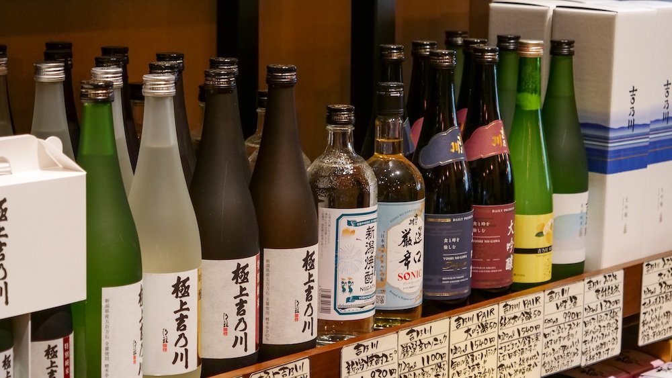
Going by longest dimension, the larger of the price tag located at (602, 317) and the green glass bottle located at (531, 174) is the green glass bottle.
Size-wise, of the clear glass bottle located at (397, 215) and the bottle label located at (347, 262), the bigger one is the clear glass bottle.
In the real world, the longest dimension of the dark brown bottle located at (284, 225) is about 1.0 ft.
Comparing how far the price tag located at (602, 317) and the bottle label located at (347, 262) are from the camera, the nearer is the bottle label.
